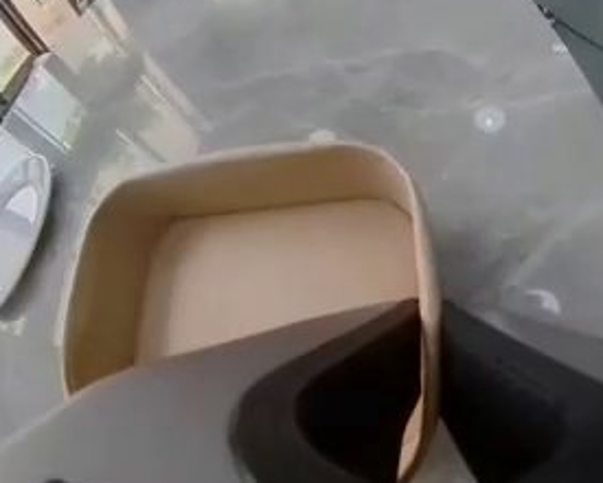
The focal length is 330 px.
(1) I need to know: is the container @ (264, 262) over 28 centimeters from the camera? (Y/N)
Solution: N.
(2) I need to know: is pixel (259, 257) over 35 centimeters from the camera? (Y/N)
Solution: N.
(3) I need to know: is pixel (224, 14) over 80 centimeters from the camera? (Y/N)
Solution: N.
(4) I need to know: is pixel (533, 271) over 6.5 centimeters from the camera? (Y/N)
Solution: Y.
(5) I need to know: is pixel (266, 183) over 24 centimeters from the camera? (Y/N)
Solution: N.
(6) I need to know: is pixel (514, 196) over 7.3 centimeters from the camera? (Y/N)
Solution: Y.
